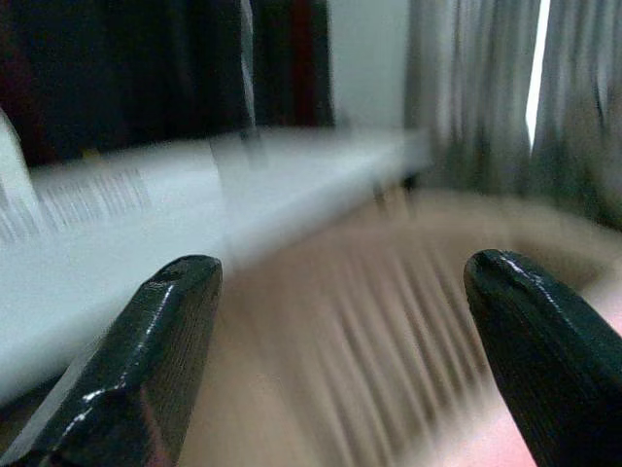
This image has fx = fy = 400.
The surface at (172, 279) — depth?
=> 3.1 inches.
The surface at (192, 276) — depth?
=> 3.2 inches.
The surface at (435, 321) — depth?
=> 22.1 inches.
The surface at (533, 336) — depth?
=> 2.8 inches.
